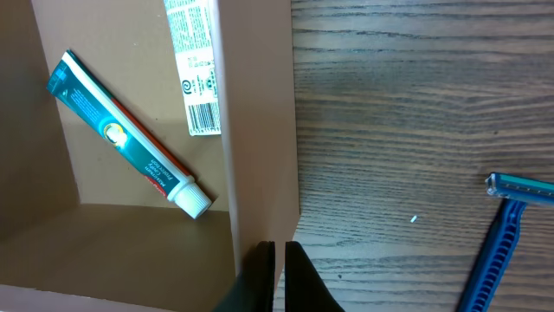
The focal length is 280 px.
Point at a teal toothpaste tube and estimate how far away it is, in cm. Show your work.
Location: (74, 86)
Edges: (56, 67), (200, 214)
Size in the image = √((200 − 56)² + (214 − 67)²) = 206 px
Physical size ≈ 14.1 cm
Depth = focal length × physical size / size in the image = 280 × 14.1 / 206 = 19.2 cm
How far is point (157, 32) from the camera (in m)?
0.176
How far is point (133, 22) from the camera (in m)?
0.179
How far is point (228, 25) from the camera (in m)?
0.079
